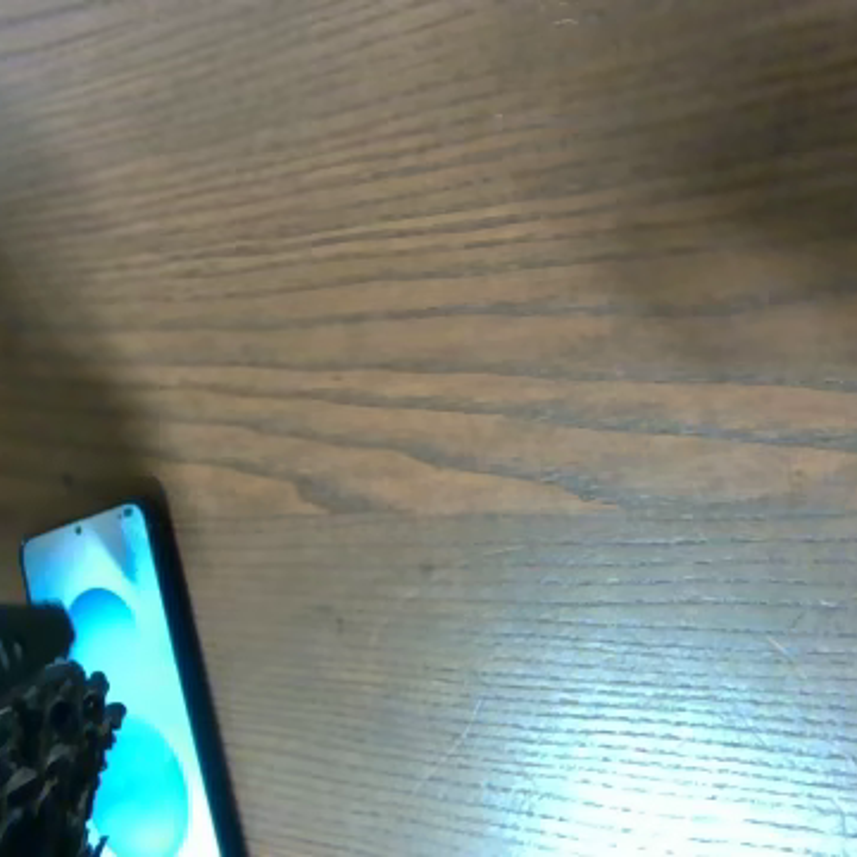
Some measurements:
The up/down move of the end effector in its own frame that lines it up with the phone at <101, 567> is 9.6 centimetres down.
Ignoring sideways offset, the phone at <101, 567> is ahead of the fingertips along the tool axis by 16.5 centimetres.
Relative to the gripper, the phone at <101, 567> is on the left.
